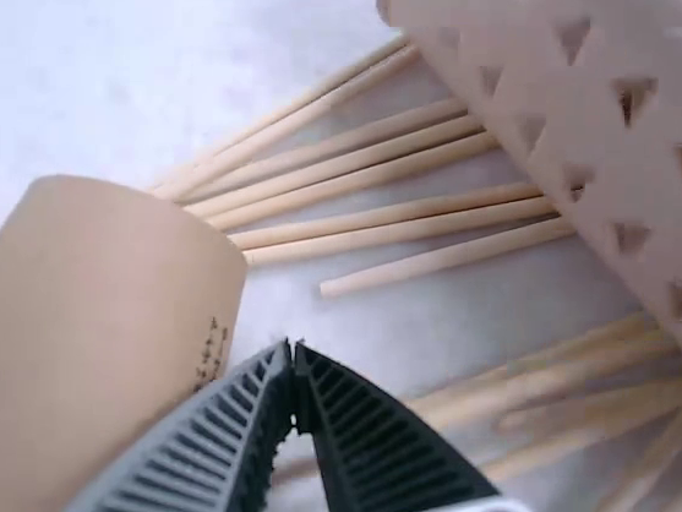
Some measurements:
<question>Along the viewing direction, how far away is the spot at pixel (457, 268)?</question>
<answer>16.8cm</answer>
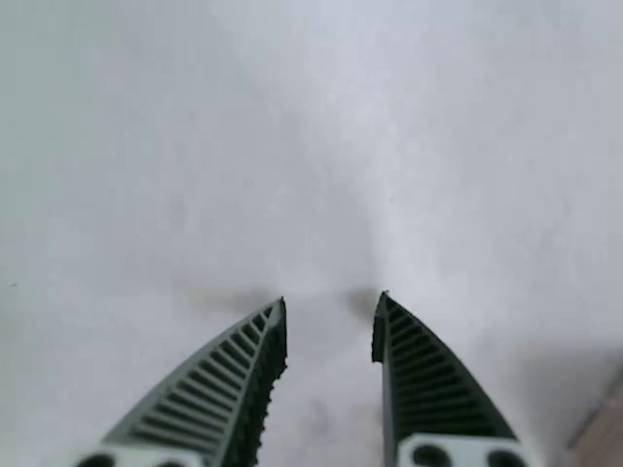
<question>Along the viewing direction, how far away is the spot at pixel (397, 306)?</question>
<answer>11.6cm</answer>
